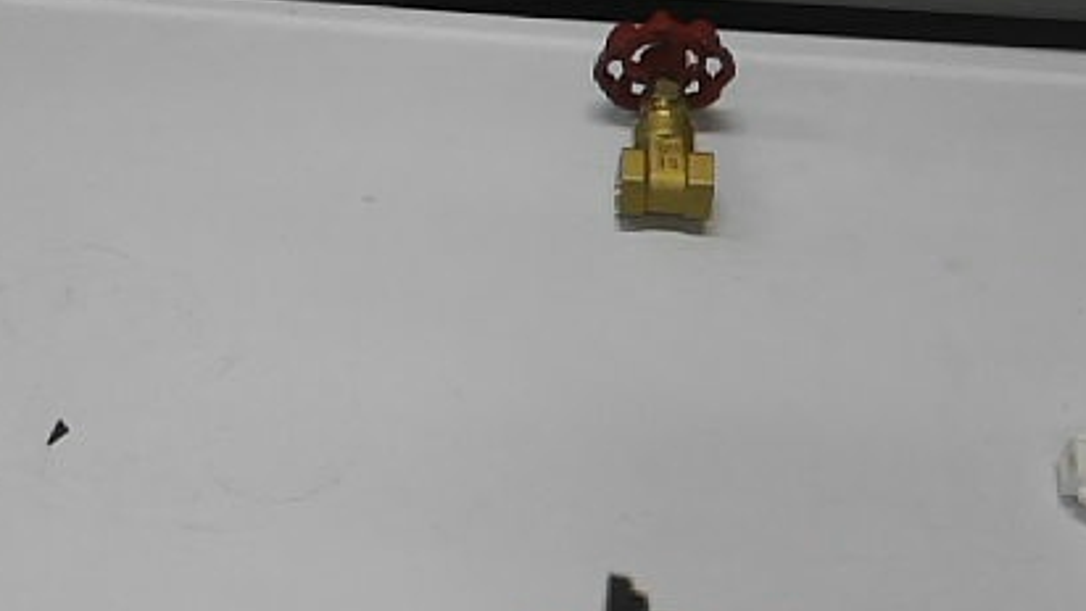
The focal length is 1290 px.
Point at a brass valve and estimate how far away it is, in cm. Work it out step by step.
Pixel: (660, 69)
Edge pixels: (658, 213), (666, 13)
Size in pixels = sqrt((666 - 658)^2 + (213 - 13)^2) = 200 px
Physical size ≈ 7.4 cm
Depth = focal length * physical size / size in pixels = 1290 * 7.4 / 200 = 47.7 cm
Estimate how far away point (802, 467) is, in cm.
40.7
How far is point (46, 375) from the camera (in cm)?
40.7
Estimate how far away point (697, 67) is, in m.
0.489
